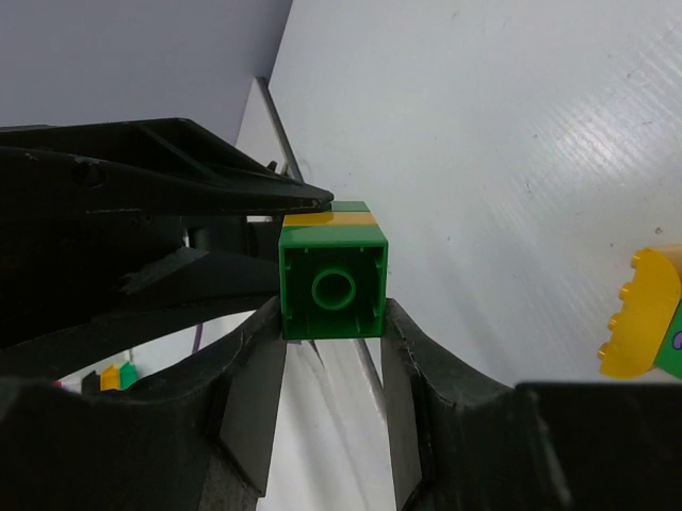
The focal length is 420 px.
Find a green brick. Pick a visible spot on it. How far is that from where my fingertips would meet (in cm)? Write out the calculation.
Where the fingertips would meet: at (334, 305), depth ~ 14.9 cm
Green brick: at (333, 265), depth ~ 13.0 cm
Forward = object depth - fingertip depth = 13.0 - 14.9 = -1.9 cm
Right of the fingertips ~ 0.0 cm
Down from the fingertips ~ -1.5 cm
Straight-line distance = sqrt(forward**2 + right**2 + down**2) = sqrt((-1.9)**2 + 0.0**2 + (-1.5)**2) = 2.4 cm
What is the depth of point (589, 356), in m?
0.231
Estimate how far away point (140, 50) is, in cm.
57.7
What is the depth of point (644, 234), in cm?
20.4
